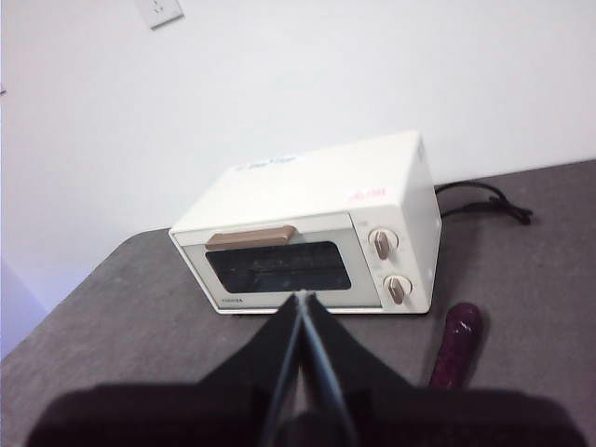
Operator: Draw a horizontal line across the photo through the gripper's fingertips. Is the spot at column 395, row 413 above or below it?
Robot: Below.
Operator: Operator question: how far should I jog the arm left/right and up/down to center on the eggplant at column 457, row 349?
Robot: Right 179 mm / down 246 mm.
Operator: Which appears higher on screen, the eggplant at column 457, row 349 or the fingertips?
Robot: The fingertips.
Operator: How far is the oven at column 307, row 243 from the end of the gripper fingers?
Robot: 432 mm.
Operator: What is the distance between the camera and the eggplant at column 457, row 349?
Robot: 493 mm.
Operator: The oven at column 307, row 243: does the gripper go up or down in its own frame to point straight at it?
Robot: Down.
